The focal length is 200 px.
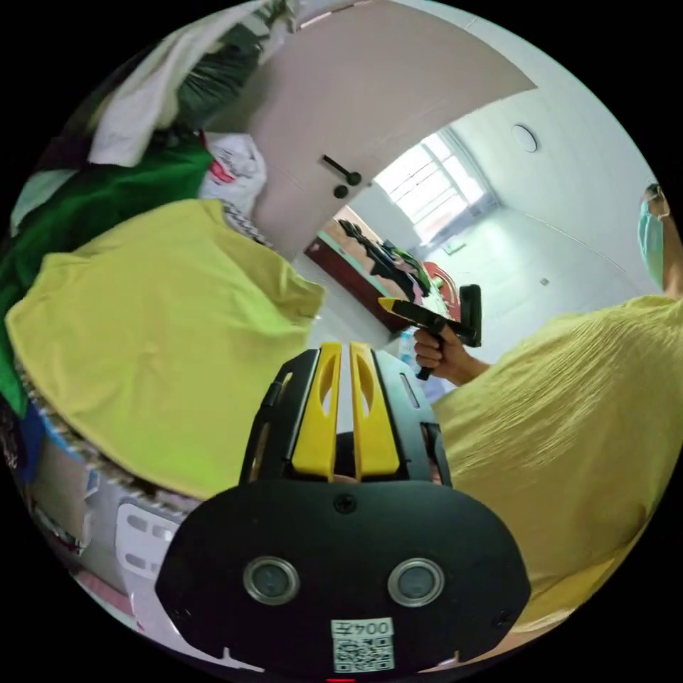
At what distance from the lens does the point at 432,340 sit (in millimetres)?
320

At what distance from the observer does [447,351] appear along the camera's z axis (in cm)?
32.4
